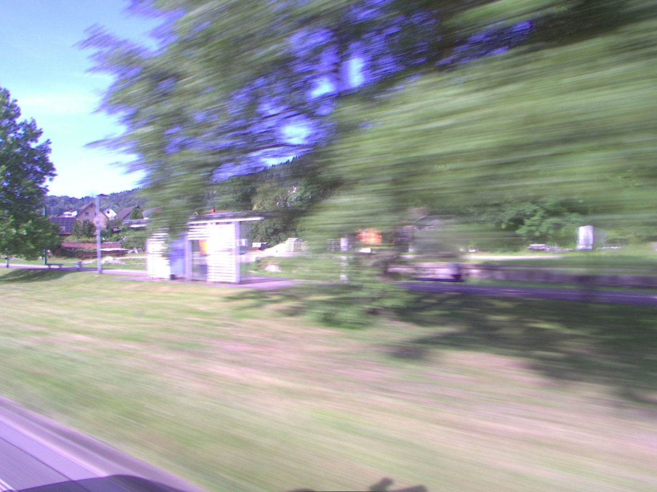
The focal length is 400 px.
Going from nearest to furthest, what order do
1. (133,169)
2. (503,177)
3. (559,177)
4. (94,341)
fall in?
(559,177)
(503,177)
(94,341)
(133,169)

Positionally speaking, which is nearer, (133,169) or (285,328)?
(133,169)

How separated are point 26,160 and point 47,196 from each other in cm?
269

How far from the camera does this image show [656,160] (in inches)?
88.6

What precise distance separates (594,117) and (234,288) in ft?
45.4

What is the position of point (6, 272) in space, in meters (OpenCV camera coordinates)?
(-24.03, 1.87, 30.88)

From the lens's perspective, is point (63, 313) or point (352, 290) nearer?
point (352, 290)

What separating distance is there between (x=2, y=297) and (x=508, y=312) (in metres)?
17.1

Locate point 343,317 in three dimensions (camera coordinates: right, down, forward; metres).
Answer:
(0.30, 1.36, 7.94)

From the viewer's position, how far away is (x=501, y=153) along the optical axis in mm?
2586

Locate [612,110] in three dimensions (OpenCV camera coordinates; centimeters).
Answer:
(152, -70, 212)

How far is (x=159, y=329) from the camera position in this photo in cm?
852

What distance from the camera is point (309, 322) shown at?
29.1 ft

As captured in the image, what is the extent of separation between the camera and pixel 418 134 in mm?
3132

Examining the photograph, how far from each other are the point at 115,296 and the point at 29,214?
14.4 metres

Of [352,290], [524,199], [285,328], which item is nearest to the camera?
[524,199]

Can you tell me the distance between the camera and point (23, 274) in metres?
28.8

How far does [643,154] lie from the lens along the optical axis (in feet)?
6.94

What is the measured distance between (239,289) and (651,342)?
11755mm

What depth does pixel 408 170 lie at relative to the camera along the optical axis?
3336 millimetres

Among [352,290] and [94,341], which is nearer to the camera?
[94,341]

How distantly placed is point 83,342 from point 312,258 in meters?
4.81

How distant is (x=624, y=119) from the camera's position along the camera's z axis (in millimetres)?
2065
